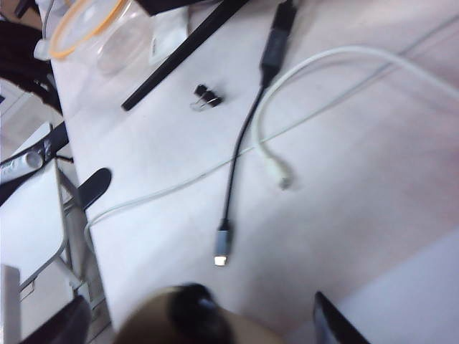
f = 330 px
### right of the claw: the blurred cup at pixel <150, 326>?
no

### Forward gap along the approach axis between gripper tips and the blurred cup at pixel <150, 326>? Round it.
Something like 3 centimetres.

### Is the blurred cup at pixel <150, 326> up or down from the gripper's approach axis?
Shift down.

